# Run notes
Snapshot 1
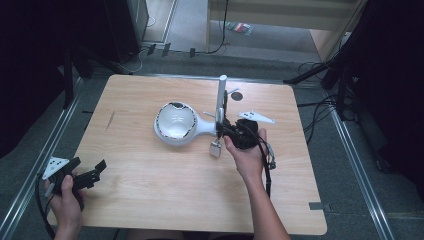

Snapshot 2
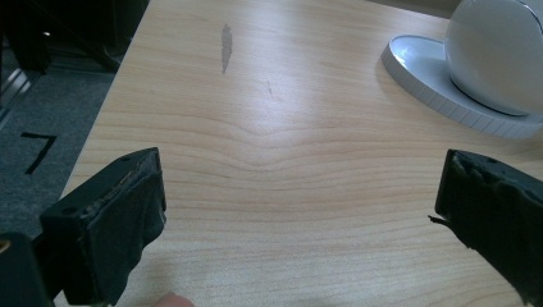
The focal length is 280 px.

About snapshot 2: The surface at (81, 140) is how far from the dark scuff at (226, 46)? 40.1 in.
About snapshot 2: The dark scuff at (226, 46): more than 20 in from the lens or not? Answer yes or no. No.
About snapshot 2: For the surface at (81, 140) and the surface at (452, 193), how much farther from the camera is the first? 36.8 in.
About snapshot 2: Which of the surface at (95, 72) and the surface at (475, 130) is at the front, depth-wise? The surface at (475, 130).
